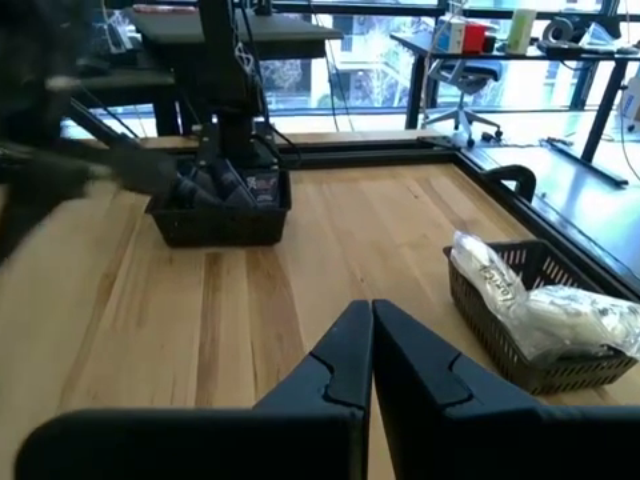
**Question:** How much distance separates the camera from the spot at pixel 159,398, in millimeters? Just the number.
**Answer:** 324

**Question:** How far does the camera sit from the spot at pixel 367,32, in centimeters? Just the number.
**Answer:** 332.5

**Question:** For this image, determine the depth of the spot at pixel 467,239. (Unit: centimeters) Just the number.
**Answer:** 37.6

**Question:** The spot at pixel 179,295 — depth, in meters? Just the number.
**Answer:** 0.426

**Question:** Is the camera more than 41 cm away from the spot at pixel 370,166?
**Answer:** yes

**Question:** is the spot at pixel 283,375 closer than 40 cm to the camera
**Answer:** yes

